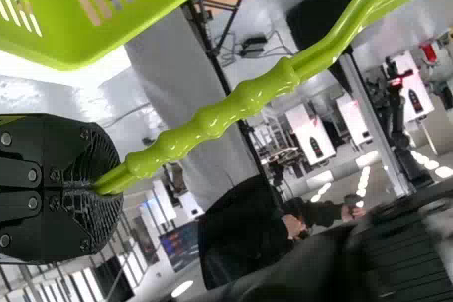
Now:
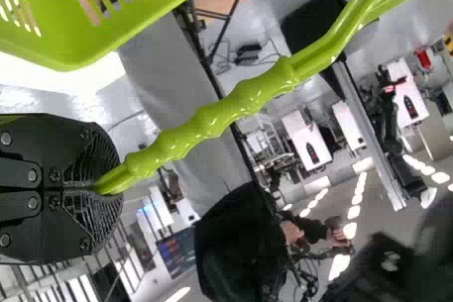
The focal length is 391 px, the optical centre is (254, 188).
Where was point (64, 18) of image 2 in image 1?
moved
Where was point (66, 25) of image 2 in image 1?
moved
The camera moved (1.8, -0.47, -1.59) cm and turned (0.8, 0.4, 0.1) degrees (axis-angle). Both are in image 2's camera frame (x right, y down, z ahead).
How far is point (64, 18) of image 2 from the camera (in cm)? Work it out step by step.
In image 1: it moved, so can't triangulate
Depth by eye ≈ 34.9 cm
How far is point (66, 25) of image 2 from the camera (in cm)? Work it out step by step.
In image 1: it moved, so can't triangulate
Depth by eye ≈ 35.2 cm
